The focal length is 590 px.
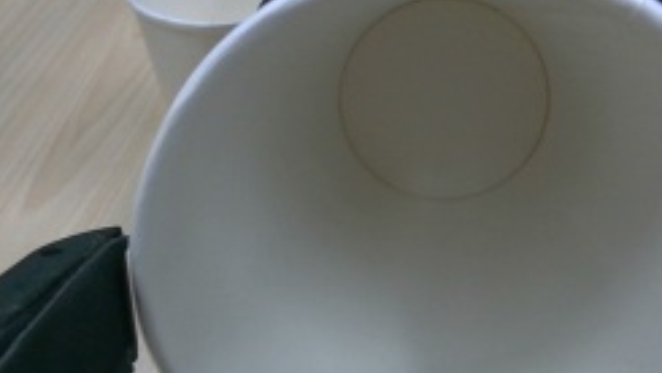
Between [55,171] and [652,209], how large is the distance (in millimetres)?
273

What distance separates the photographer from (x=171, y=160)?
0.085 metres

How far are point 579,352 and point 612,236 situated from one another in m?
0.022

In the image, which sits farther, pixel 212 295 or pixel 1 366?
pixel 212 295

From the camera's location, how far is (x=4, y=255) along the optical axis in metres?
0.258

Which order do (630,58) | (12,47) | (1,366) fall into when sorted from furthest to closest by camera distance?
(12,47)
(630,58)
(1,366)

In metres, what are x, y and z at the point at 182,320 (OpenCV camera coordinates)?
(-0.021, 0.019, 0.085)

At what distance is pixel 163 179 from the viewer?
8.5 cm

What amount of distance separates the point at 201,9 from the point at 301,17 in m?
0.214

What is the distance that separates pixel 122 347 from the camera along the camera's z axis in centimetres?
8.6

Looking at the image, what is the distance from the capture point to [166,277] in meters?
0.080

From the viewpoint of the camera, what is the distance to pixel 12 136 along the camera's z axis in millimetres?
308

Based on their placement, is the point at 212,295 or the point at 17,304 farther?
the point at 212,295

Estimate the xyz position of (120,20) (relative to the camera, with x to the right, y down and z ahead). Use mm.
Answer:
(-135, -107, 389)

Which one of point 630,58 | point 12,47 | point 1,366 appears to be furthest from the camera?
point 12,47

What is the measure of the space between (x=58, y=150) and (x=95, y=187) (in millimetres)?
35

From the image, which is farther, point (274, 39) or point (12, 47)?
point (12, 47)

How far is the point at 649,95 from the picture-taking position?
8.6 centimetres

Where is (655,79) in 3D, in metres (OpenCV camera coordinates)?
(0.047, -0.015, 0.081)

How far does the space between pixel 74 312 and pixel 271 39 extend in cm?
4.5

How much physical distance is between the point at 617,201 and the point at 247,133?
2.64 inches

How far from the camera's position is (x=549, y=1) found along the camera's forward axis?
0.074 meters

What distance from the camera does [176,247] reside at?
8.3 cm
